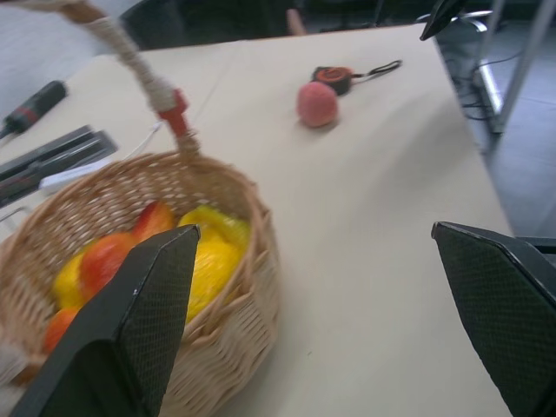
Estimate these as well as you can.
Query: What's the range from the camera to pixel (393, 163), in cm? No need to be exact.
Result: Roughly 42 cm.
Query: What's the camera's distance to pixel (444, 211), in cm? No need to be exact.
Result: Roughly 35 cm.
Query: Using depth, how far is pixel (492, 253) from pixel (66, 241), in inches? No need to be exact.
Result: Roughly 13 in.
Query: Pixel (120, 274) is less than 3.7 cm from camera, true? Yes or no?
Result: No.
